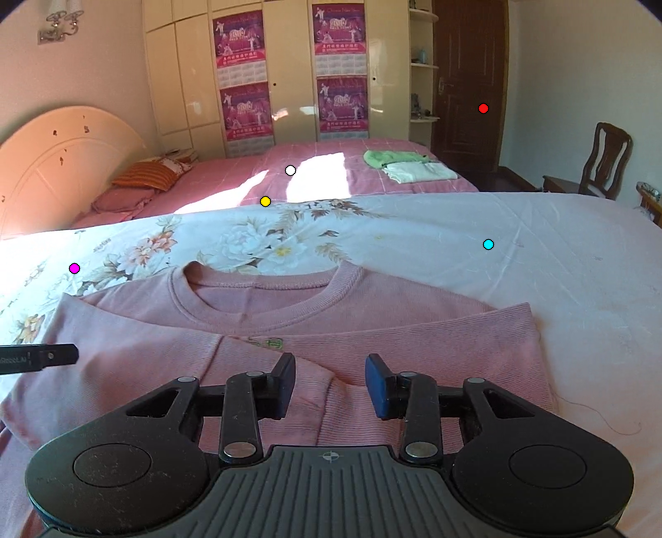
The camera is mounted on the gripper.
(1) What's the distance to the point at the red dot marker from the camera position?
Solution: 246.1 cm
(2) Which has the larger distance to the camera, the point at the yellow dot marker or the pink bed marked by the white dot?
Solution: the pink bed marked by the white dot
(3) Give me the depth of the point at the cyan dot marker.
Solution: 33.8 cm
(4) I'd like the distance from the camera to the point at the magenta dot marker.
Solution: 37.0 cm
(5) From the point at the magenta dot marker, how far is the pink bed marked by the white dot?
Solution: 113.2 cm
